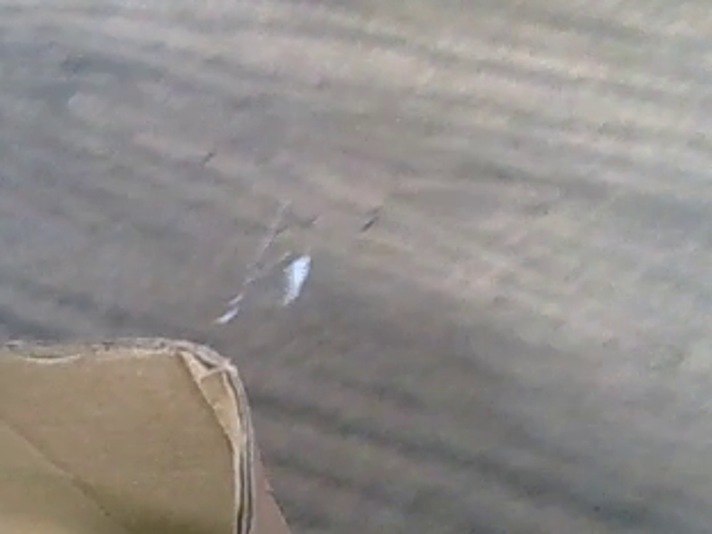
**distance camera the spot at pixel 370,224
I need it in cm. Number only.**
20.9

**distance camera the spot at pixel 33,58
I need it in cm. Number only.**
24.4

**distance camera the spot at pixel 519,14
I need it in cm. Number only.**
23.6

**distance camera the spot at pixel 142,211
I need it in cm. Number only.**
21.6

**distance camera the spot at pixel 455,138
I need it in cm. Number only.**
21.9

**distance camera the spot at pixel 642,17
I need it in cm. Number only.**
23.2

